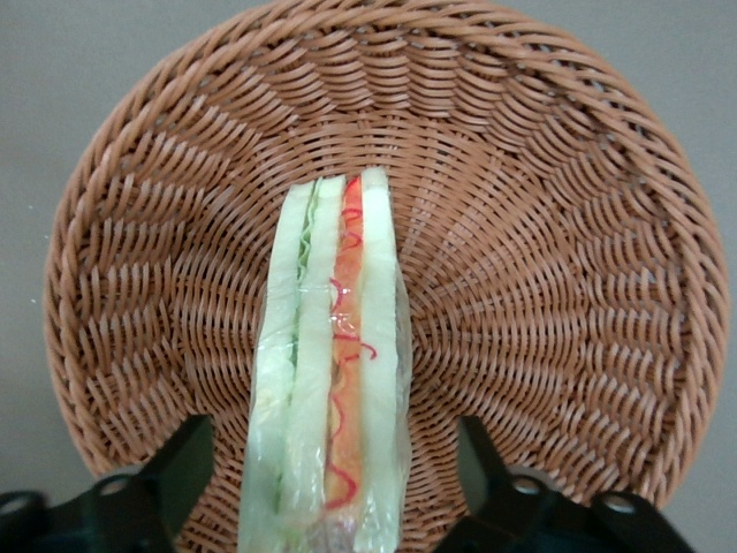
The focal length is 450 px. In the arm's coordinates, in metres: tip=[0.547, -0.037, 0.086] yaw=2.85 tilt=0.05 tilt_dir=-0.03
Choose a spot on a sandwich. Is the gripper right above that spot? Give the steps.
Sandwich: at (332, 380)
Going straight down, the gripper lands at: (338, 425)
Gap right in the image: about -0.001 m
Gap up in the image: about 0.023 m
Image right, in the arm's axes = (cos(yaw), sin(yaw)) = (cos(2.85), sin(2.85)) = (-0.958, 0.287)
Image up, in the arm's axes = (-sin(yaw), cos(yaw)) = (-0.287, -0.958)
Move = gap right * image right + gap up * image up = -0.001 * (-0.958, 0.287) + 0.023 * (-0.287, -0.958) = (-0.006, -0.022) m
Goal = tip + move = (0.547, -0.037) + (-0.006, -0.022) = (0.541, -0.059) m
Length of the move = sqrt((-0.006)^2 + (-0.022)^2) = 0.023 m
Lined up (within 0.02 m)? 0.023 >= 0.02, so no
